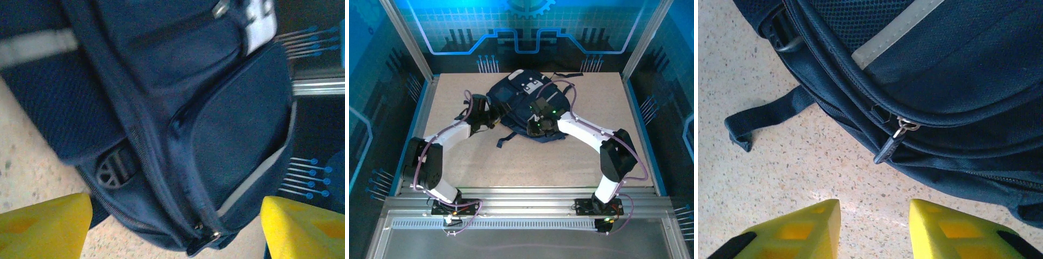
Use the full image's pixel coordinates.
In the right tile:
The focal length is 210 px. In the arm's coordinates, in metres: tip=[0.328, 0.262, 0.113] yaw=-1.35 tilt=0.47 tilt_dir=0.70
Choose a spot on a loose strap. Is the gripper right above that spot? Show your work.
Loose strap: at (768, 119)
Where the gripper would land: (894, 173)
Gap right in the picture: about -0.130 m
Gap up in the picture: about 0.042 m
Picture right, in the arm's axes = (cos(yaw), sin(yaw)) = (cos(-1.35), sin(-1.35)) = (0.219, -0.976)
Picture up, in the arm's axes = (-sin(yaw), cos(yaw)) = (0.976, 0.219)
Move = gap right * picture right + gap up * picture up = -0.130 * (0.219, -0.976) + 0.042 * (0.976, 0.219) = (0.013, 0.136) m
New position = tip + move = (0.328, 0.262) + (0.013, 0.136) = (0.341, 0.398) m
Length of the move = sqrt(0.013^2 + 0.136^2) = 0.137 m
Lined up (within 0.02 m)? 0.137 >= 0.02, so no
